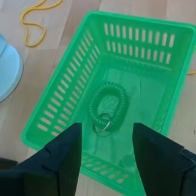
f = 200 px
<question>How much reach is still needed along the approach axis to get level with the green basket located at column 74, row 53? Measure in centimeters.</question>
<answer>10.9 cm</answer>
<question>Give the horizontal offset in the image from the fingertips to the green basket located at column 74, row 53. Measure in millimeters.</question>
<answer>Left 25 mm</answer>
